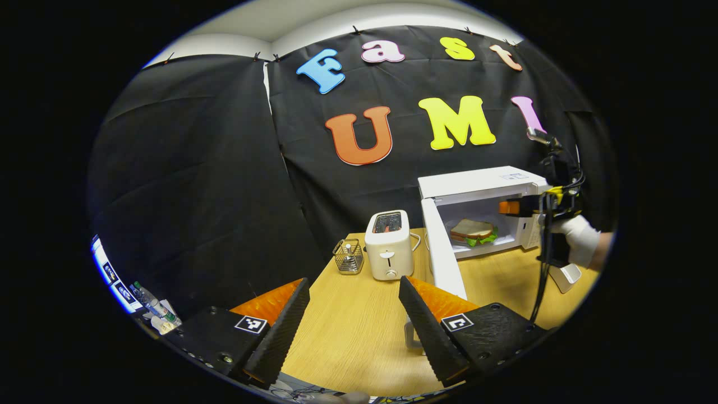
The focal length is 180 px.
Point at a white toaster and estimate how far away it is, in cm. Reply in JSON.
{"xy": [389, 244], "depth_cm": 40.7}
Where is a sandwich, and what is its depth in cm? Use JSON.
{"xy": [473, 232], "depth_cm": 45.0}
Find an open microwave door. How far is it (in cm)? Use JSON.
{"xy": [442, 253], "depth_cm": 19.5}
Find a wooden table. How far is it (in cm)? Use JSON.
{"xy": [347, 336], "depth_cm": 29.1}
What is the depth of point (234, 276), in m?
0.543
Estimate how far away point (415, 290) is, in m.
0.114
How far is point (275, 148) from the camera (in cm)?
71.4
